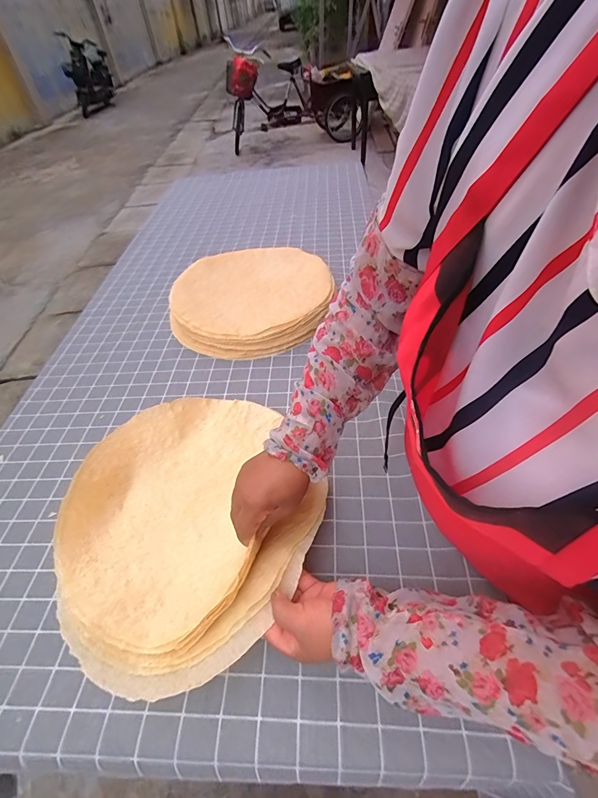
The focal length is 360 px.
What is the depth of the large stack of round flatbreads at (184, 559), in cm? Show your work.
Endpoints: (185, 396), (185, 692)
Actual size ≈ 40.1 cm
Size in the image = 692 − 396 = 296 px
Depth = focal length × actual size ÷ size in the image = 360 × 40.1 ÷ 296 = 48.8 cm
